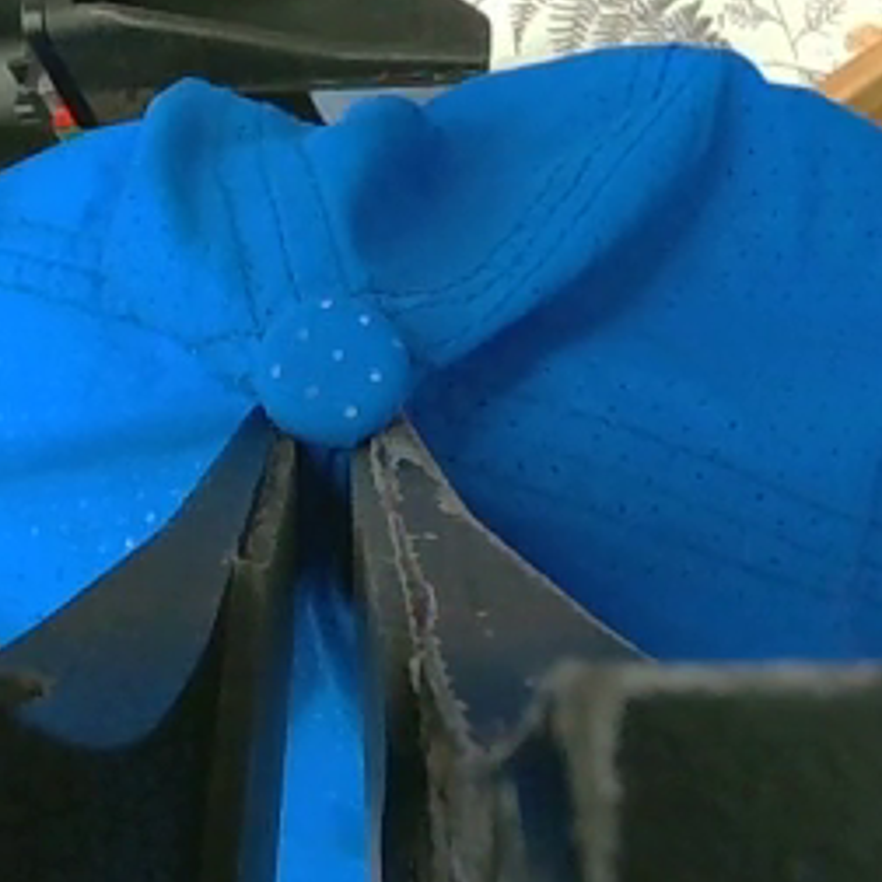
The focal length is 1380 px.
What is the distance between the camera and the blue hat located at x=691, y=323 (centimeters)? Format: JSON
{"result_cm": 16.7}
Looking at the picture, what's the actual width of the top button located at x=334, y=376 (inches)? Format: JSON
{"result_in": 0.6}
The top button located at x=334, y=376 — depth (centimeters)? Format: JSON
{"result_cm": 13.7}
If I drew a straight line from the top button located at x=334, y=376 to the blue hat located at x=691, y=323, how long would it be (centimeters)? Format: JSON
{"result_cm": 5.3}
